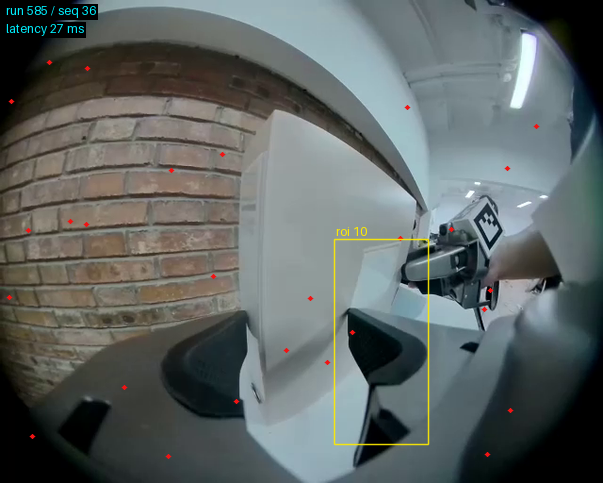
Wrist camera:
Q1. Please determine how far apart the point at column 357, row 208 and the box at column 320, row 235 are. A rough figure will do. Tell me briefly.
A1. approx 3 centimetres

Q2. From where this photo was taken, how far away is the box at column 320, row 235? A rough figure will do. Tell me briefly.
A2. That's 7 centimetres.

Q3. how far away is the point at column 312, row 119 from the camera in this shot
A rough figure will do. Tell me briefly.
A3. Around 40 centimetres.

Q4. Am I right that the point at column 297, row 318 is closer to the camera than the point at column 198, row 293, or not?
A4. yes

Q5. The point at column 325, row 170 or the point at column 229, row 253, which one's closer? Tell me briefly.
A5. The point at column 325, row 170.

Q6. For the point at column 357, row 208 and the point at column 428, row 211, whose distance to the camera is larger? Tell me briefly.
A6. It's the point at column 428, row 211.

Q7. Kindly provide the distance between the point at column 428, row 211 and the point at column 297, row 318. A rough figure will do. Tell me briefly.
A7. Around 330 centimetres, point to point.

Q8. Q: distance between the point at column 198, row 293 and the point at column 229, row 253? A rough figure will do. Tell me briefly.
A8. Roughly 13 centimetres in a straight line.

